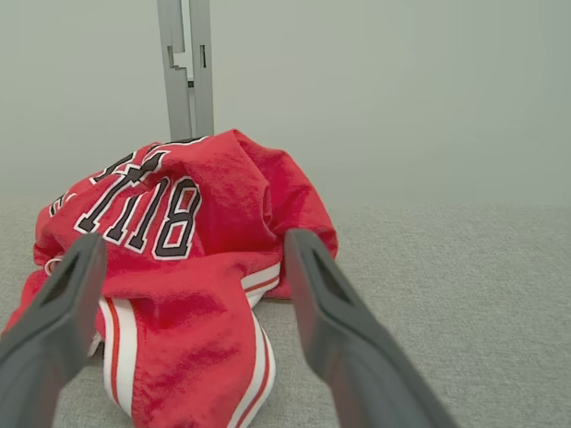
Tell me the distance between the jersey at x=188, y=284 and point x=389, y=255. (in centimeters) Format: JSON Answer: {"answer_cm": 21.1}
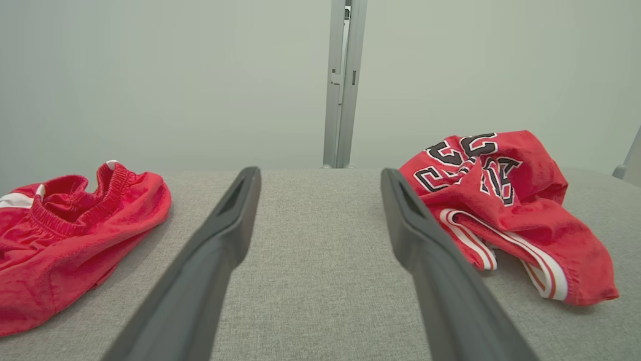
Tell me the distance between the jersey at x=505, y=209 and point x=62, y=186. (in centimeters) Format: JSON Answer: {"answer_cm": 49.3}
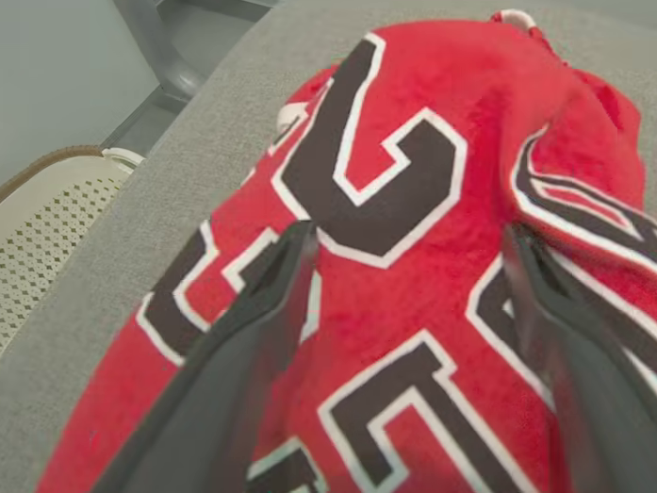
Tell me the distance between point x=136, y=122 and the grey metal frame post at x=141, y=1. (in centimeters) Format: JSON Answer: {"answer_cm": 18.0}
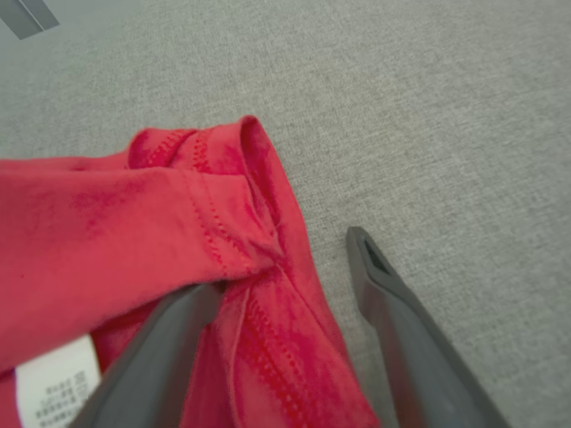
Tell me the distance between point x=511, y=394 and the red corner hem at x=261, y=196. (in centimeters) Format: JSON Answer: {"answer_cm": 9.0}
